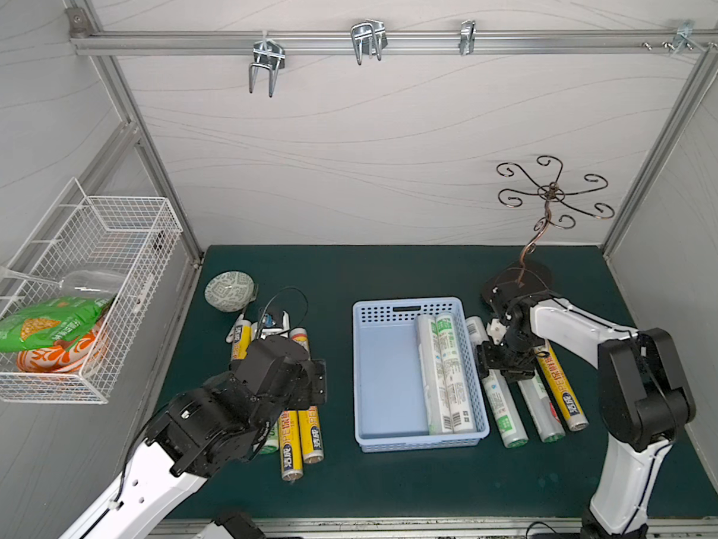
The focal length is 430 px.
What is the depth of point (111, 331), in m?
0.616
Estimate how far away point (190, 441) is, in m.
0.433
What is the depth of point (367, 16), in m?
0.811
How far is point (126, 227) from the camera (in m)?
0.818
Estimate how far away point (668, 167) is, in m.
1.034
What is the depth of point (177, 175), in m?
1.054
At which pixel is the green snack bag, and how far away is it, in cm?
(55, 321), 55.5 cm
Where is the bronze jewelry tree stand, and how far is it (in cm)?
(520, 282), 112.9 cm
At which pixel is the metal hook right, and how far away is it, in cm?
(684, 35), 78.2 cm
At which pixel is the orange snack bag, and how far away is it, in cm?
(65, 356), 63.4 cm
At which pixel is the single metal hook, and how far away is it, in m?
(466, 43), 0.795 m
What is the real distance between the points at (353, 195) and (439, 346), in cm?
45.2
